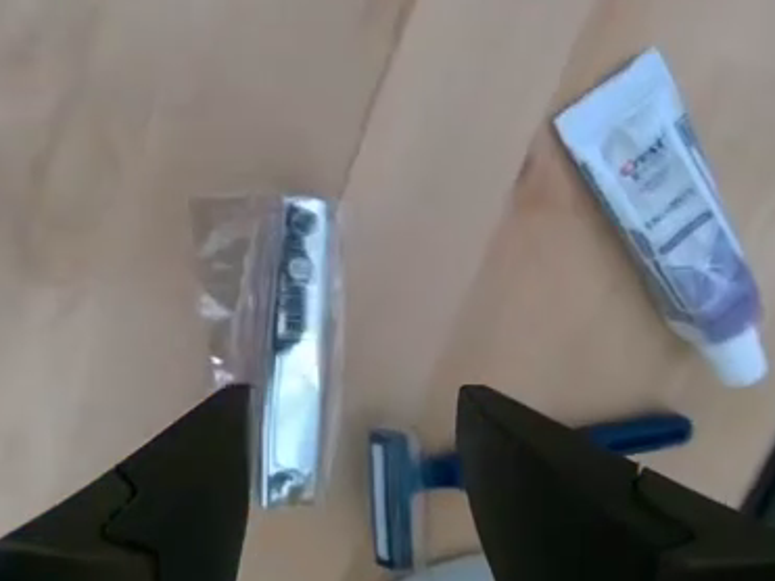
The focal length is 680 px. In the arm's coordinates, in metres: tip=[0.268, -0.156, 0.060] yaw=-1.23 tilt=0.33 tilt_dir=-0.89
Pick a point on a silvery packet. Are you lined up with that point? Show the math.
Silvery packet: pixel (276, 339)
Where the gripper would land: (268, 330)
Error right in the picture ≈ 0.002 m
Error up in the picture ≈ -0.002 m
Picture right, in the arm's axes = (cos(yaw), sin(yaw)) = (cos(-1.23), sin(-1.23)) = (0.334, -0.942)
Picture up, in the arm's axes = (-sin(yaw), cos(yaw)) = (0.942, 0.334)
Move = error right * picture right + error up * picture up = 0.002 * (0.334, -0.942) + (-0.002) * (0.942, 0.334) = (-0.001, -0.003) m
Goal = tip + move = (0.268, -0.156) + (-0.001, -0.003) = (0.267, -0.159) m
Distance to move = sqrt((-0.001)^2 + (-0.003)^2) = 0.003 m
Lined up (within 0.02 m)? 0.003 < 0.02, so yes
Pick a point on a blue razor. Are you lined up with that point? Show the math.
Blue razor: pixel (397, 496)
Where the gripper would land: (268, 330)
Error right in the picture ≈ 0.037 m
Error up in the picture ≈ -0.051 m
Picture right, in the arm's axes = (cos(yaw), sin(yaw)) = (cos(-1.23), sin(-1.23)) = (0.334, -0.942)
Picture up, in the arm's axes = (-sin(yaw), cos(yaw)) = (0.942, 0.334)
Move = error right * picture right + error up * picture up = 0.037 * (0.334, -0.942) + (-0.051) * (0.942, 0.334) = (-0.036, -0.052) m
Goal = tip + move = (0.268, -0.156) + (-0.036, -0.052) = (0.232, -0.208) m
Distance to move = sqrt((-0.036)^2 + (-0.052)^2) = 0.063 m
Lined up (within 0.02 m)? 0.063 >= 0.02, so no
